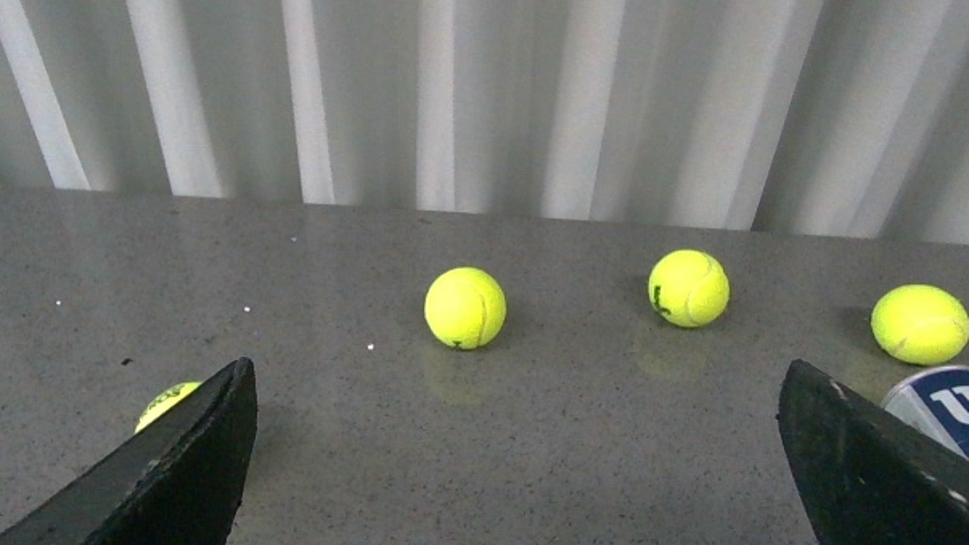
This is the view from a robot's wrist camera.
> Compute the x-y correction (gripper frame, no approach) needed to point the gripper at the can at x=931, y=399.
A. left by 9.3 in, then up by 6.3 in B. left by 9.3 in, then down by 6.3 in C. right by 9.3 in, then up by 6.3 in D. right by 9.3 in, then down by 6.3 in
D. right by 9.3 in, then down by 6.3 in
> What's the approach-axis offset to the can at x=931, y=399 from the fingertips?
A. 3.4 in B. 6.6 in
B. 6.6 in
